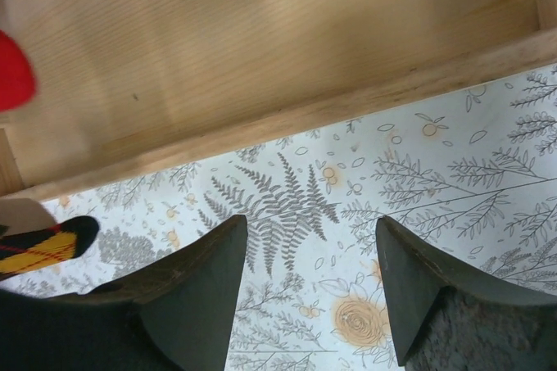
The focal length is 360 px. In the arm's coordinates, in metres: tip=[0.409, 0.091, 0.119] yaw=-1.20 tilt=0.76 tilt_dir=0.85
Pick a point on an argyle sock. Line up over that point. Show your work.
Argyle sock: pixel (4, 256)
Where the gripper would land: (377, 172)
Error right in the image ~ -0.166 m
Error up in the image ~ -0.031 m
Image right, in the arm's axes = (cos(yaw), sin(yaw)) = (cos(-1.20), sin(-1.20)) = (0.362, -0.932)
Image up, in the arm's axes = (-sin(yaw), cos(yaw)) = (0.932, 0.362)
Move = error right * image right + error up * image up = -0.166 * (0.362, -0.932) + (-0.031) * (0.932, 0.362) = (-0.089, 0.143) m
Target = tip + move = (0.409, 0.091) + (-0.089, 0.143) = (0.320, 0.234) m
Length of the move = sqrt((-0.089)**2 + 0.143**2) = 0.168 m
Lined up to begin with (within 0.02 m)? 0.168 >= 0.02, so no
